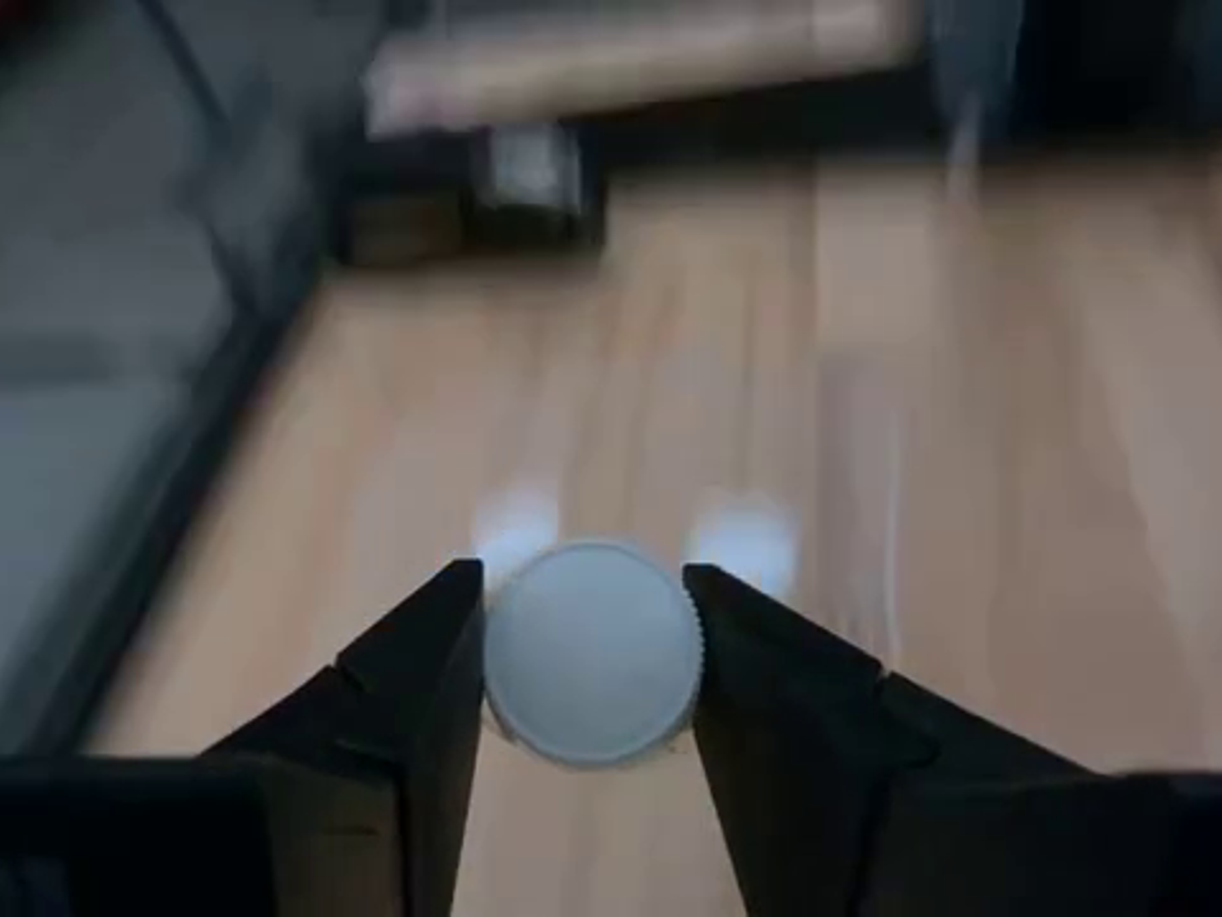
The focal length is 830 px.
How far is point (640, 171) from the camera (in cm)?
41.7
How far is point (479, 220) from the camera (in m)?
0.385
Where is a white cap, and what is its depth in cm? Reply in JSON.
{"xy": [594, 640], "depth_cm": 9.6}
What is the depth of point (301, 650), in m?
0.298
